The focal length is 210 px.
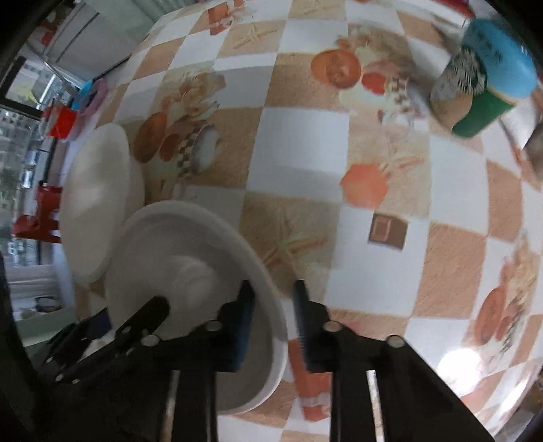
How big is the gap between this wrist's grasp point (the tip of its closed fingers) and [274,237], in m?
0.036

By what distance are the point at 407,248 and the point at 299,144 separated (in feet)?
0.348

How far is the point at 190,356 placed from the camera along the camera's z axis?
6.4 cm

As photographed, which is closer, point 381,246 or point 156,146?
point 381,246

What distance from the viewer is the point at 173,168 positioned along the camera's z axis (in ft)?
0.545

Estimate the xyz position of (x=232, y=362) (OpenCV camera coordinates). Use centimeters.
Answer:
(-1.5, 5.0, 6.9)

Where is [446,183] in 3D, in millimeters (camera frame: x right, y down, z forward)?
(134, -37, 114)

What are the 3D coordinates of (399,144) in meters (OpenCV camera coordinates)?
(0.097, -0.066, 0.125)

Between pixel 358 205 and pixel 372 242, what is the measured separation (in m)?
0.027

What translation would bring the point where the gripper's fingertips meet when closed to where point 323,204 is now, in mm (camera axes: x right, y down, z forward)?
(34, -55, 7)

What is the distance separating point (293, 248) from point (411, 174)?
10.2cm

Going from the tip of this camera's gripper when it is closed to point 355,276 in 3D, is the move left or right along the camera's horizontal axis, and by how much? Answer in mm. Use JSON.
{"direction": "right", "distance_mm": 55}

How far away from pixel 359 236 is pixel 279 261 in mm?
57

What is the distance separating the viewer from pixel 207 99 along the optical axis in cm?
16.2

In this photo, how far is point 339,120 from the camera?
5.34 inches

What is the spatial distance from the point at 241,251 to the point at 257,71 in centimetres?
16.6

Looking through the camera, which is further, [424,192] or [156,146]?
[156,146]

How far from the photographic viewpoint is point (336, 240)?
0.437ft

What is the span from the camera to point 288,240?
14.1cm

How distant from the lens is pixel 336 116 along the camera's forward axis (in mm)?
136

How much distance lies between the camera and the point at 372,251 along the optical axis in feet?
0.416

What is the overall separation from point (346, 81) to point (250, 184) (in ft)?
0.404

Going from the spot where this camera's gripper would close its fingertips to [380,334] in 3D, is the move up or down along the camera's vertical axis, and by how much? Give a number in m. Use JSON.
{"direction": "down", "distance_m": 0.036}

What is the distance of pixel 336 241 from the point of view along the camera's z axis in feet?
0.437
